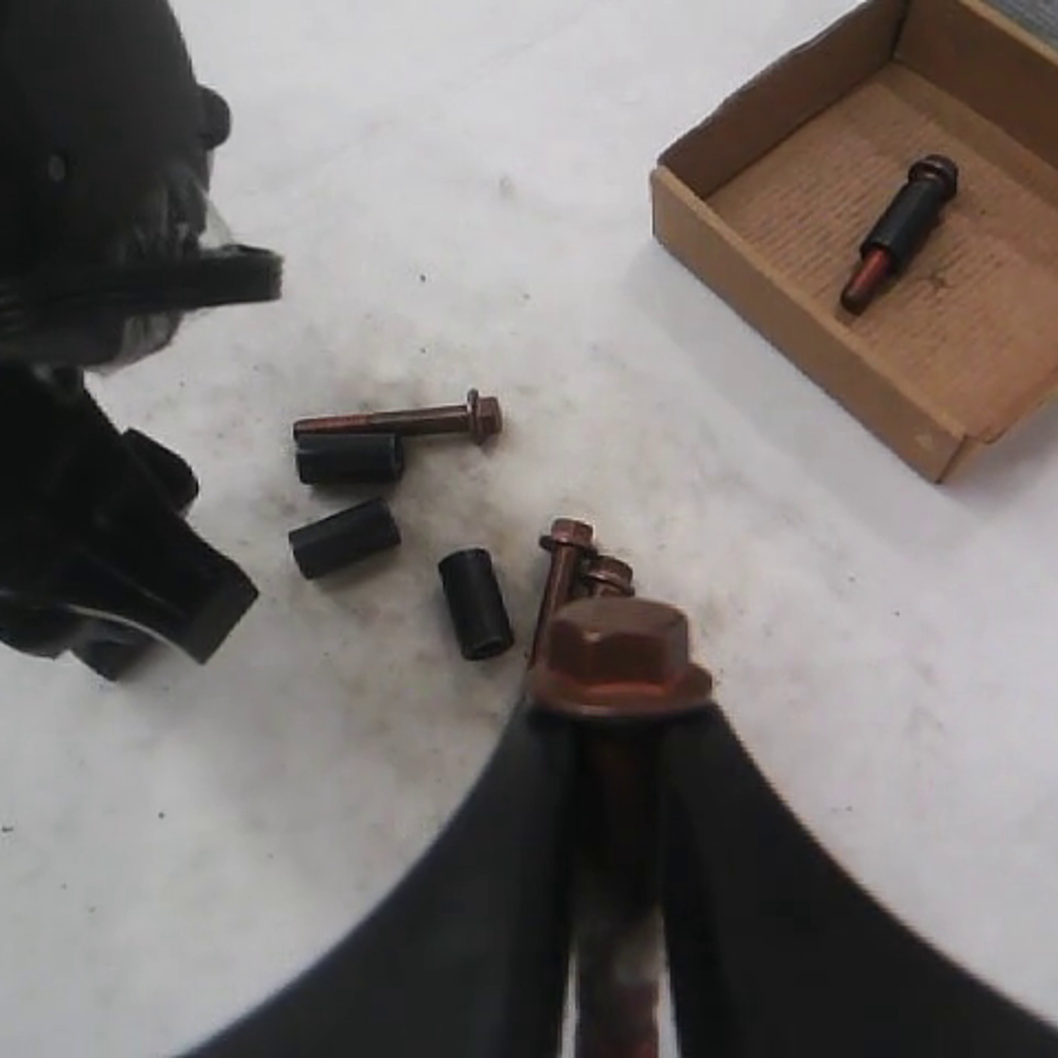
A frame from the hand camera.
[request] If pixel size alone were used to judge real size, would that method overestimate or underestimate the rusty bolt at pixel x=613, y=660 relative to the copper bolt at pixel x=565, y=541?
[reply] overestimate
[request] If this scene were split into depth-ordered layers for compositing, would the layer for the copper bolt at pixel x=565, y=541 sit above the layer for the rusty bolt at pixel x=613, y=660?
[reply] no
